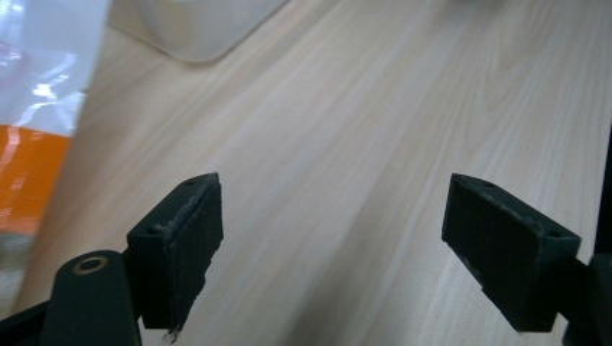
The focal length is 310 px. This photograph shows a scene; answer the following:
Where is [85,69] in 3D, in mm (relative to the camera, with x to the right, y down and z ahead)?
(-87, -41, 123)

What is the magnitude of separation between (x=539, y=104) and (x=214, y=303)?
22.4cm

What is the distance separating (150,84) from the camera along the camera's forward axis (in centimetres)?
19.3

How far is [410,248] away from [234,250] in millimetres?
84

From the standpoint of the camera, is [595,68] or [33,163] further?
[595,68]

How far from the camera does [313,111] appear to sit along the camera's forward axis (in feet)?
0.620

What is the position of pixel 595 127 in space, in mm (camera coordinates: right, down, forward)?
(179, -28, 193)

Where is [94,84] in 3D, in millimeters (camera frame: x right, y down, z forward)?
(-130, -55, 191)

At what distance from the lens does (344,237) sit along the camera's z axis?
15.2cm

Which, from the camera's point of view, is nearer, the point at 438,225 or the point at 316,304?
the point at 316,304

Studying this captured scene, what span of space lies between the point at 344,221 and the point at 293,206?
0.026m

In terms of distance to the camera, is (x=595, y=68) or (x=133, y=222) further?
(x=595, y=68)

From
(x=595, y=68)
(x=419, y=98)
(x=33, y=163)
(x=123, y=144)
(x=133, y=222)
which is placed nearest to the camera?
(x=33, y=163)

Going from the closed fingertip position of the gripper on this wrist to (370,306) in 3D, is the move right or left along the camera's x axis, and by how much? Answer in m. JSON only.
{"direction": "right", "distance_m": 0.019}

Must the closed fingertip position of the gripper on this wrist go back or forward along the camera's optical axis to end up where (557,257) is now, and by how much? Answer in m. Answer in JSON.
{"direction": "back", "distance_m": 0.048}

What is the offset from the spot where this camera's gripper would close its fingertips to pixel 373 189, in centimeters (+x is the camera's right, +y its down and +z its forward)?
(2.6, 0.1, 5.2)

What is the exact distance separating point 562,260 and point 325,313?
0.306ft

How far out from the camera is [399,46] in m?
0.220

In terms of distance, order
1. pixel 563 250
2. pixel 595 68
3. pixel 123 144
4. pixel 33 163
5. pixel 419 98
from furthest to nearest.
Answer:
pixel 595 68 > pixel 419 98 > pixel 123 144 > pixel 33 163 > pixel 563 250

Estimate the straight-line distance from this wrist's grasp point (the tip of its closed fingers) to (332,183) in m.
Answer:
0.053

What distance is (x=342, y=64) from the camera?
0.209 metres

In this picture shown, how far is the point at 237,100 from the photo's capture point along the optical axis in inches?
7.49

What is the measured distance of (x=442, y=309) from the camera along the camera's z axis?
138mm

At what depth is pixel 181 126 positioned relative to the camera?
0.179 meters

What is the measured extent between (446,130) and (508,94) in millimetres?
57

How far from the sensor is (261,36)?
21.8cm
